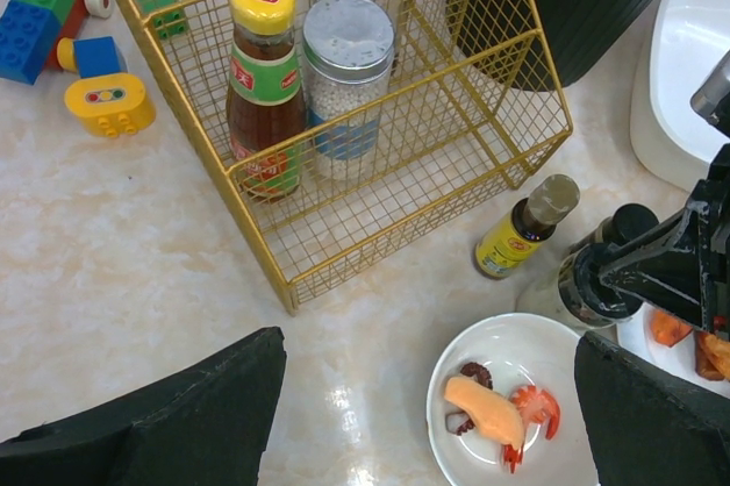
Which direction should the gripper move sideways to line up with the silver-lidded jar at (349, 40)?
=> Left.
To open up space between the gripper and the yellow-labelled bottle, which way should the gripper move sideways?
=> Left.
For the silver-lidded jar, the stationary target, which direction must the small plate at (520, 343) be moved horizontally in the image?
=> Left.
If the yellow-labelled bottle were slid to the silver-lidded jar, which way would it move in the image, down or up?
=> Up.
